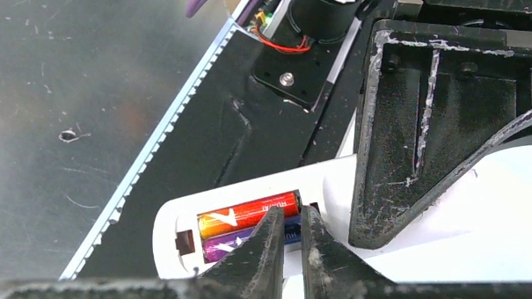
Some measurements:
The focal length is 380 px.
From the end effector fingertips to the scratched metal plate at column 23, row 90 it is 0.297m.
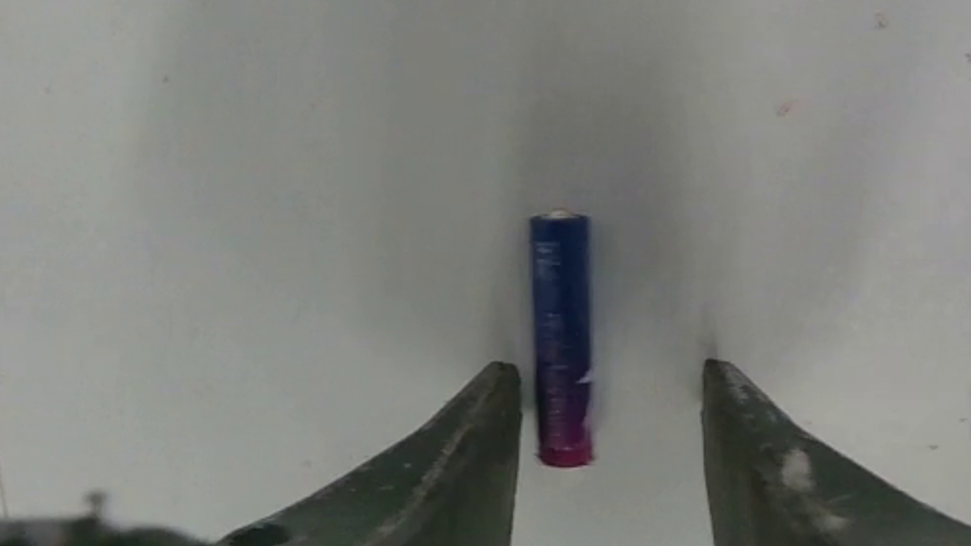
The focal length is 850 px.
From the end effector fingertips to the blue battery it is 0.014m.
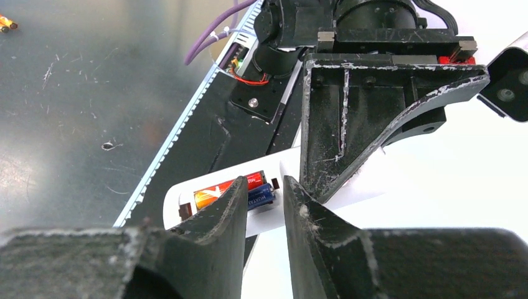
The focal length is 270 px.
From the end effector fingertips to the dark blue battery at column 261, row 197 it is 0.012m.
